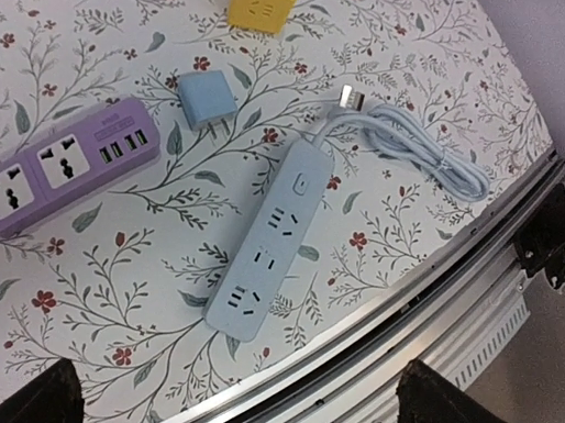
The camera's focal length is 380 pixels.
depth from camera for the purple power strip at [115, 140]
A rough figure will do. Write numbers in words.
twenty-eight centimetres

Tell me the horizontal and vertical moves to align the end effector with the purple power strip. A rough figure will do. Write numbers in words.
left by ten centimetres, up by one centimetre

